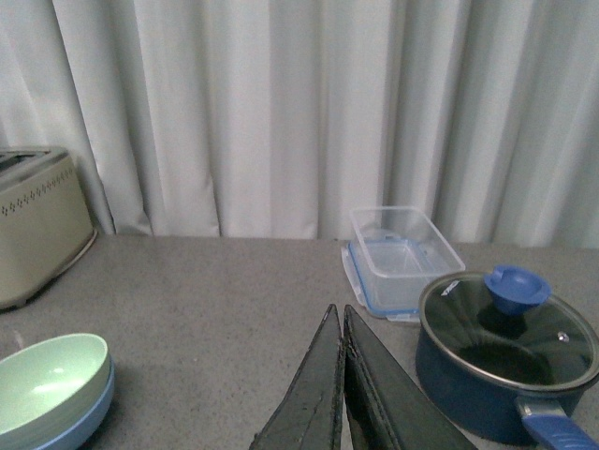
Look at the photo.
- Need to know the nearer one: the point at (462,19) or the point at (143,394). Reply in plain English.
- The point at (143,394) sits closer.
- distance from the point at (103,20) to the point at (462,19)? Reply in plain English.
- ~528 millimetres
- Say the depth of the point at (103,20). Reply in plain English.
- The point at (103,20) sits about 547 millimetres away.
- How far away does the point at (496,43) sit from the point where this was shot? Reply in plain English.
- The depth is 559 millimetres.
- How far does the camera sit from the point at (326,288)? Reply in plain English.
- Roughly 580 millimetres.
- Distance of the point at (308,74) from camera < 300 millimetres?
- Nope.
